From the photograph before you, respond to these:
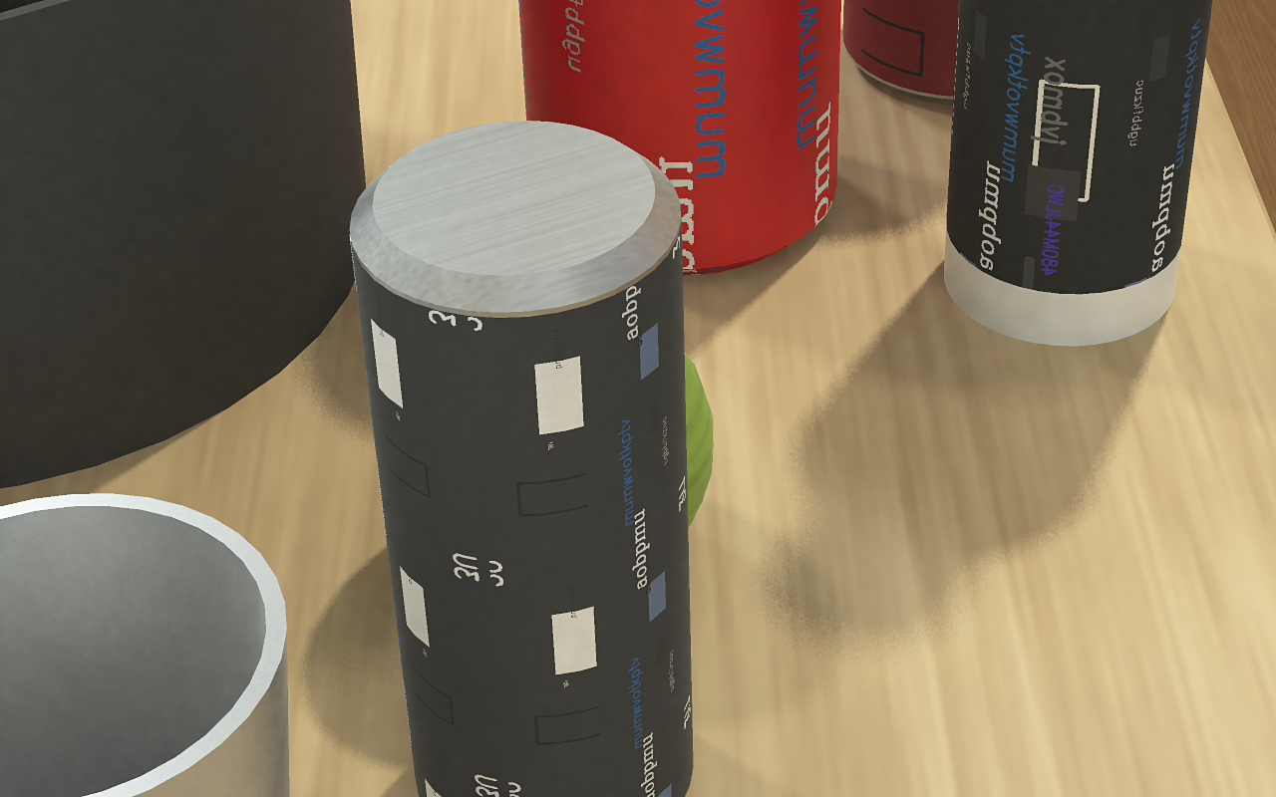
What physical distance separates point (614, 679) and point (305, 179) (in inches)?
7.30

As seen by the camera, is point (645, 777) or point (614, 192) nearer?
point (614, 192)

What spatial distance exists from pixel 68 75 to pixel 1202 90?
0.319 metres

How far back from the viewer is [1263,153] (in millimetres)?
2385

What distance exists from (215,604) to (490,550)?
4.6 cm

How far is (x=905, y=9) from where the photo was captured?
2.135 ft

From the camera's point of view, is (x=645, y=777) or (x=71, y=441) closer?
(x=645, y=777)

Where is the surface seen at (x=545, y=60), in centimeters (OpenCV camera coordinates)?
(-2.2, -8.0, 58.2)

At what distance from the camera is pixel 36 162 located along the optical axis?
1.651 ft

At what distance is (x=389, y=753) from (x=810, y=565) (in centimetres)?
10.0

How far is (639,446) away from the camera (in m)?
0.400

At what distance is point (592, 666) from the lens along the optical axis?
0.421 m

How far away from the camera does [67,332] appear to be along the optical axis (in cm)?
53.0

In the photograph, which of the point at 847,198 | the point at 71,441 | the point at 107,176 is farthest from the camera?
the point at 847,198

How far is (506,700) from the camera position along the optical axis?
42.5 centimetres

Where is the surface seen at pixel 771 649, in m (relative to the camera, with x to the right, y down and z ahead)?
(0.027, 0.051, 0.501)

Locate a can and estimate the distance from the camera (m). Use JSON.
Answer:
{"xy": [532, 458], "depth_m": 0.391}

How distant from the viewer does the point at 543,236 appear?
1.254ft
